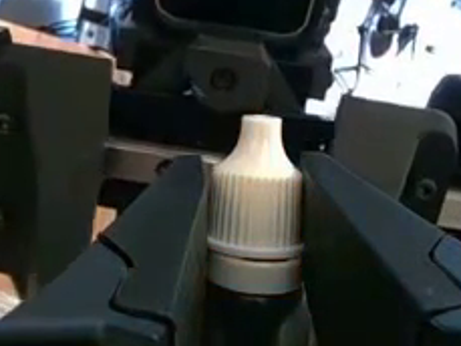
the white cap at [256, 190] - width (inches) = 0.5
the white cap at [256, 190] distance to camera (inches) = 3.7
length estimate for the white cap at [256, 190] (inches) = 0.8
